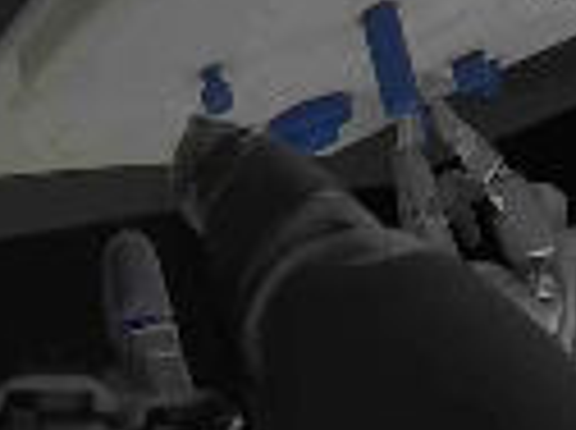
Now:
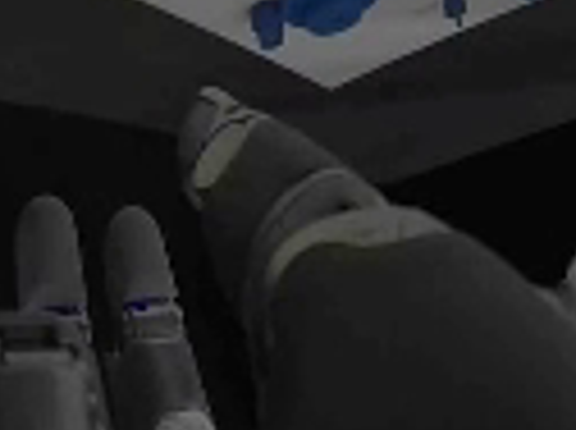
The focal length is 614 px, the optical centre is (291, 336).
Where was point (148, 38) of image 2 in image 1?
[161, 172]
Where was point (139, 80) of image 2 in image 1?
[157, 192]
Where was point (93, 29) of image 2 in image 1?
[114, 181]
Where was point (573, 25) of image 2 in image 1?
[548, 67]
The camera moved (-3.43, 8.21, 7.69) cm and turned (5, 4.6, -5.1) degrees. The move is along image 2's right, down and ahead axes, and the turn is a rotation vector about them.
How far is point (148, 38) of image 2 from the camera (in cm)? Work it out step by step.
In image 1: (161, 172)
Lens distortion: too large to triangulate
Estimated depth ≈ 36.3 cm
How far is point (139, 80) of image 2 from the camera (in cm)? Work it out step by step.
In image 1: (157, 192)
Lens distortion: too large to triangulate
Estimated depth ≈ 41.0 cm
